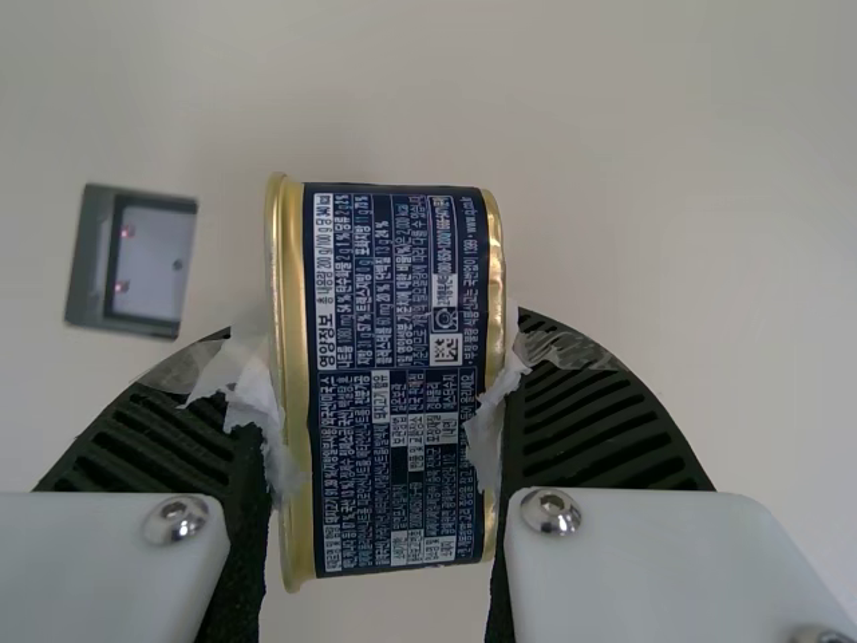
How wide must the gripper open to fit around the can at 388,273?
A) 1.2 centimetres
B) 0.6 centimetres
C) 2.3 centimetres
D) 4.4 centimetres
D

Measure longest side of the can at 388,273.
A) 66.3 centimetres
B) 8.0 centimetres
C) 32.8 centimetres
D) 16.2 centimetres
B

